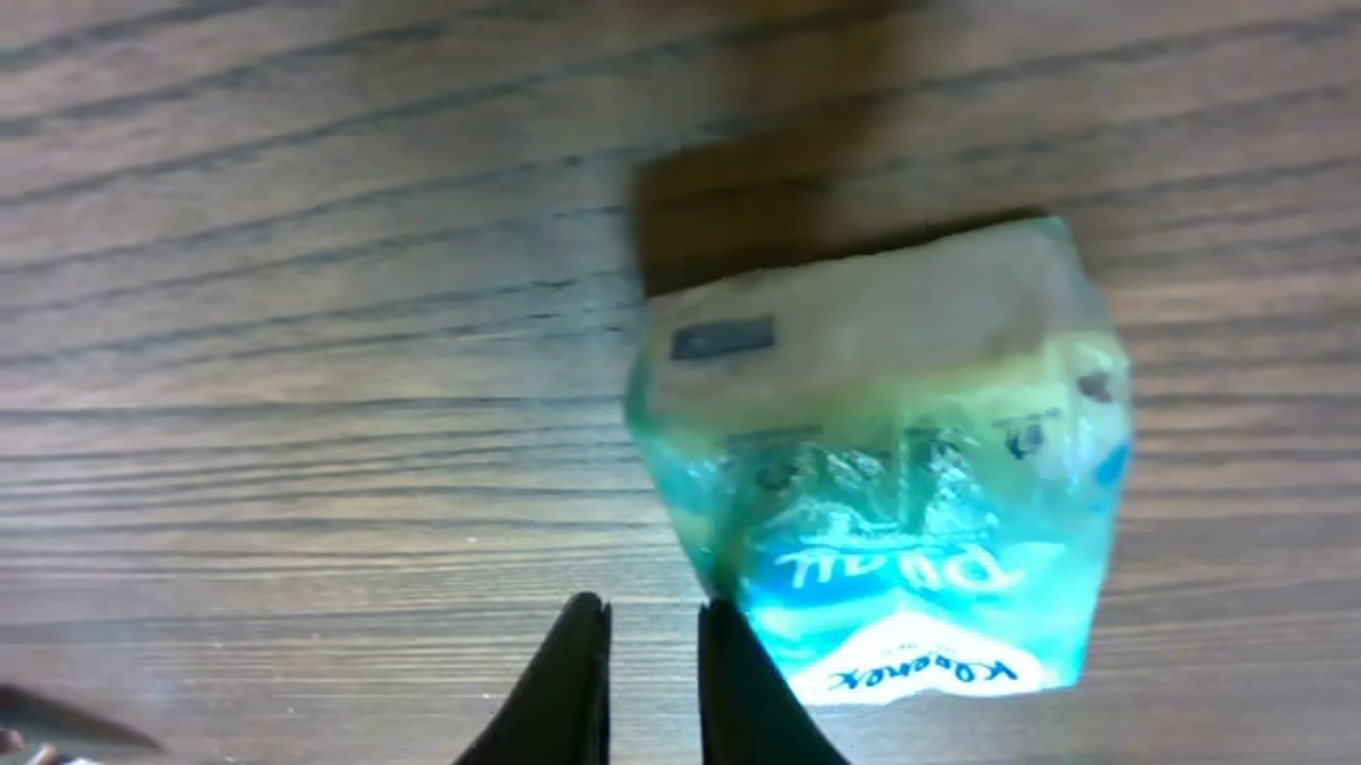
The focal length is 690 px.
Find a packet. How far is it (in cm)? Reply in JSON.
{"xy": [894, 489], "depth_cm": 7.3}
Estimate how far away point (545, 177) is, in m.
0.08
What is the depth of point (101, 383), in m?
0.11
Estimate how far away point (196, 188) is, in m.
0.08
